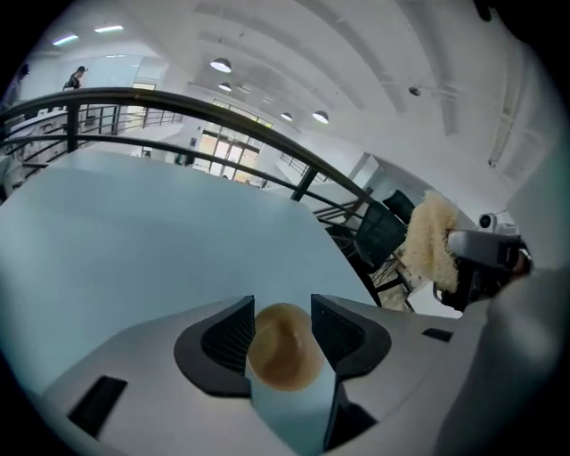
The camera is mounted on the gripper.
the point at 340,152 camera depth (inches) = 164.8
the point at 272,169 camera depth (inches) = 262.7
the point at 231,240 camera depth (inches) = 12.5
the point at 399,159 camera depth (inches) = 101.6
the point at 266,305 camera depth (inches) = 9.3
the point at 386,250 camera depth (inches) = 40.6
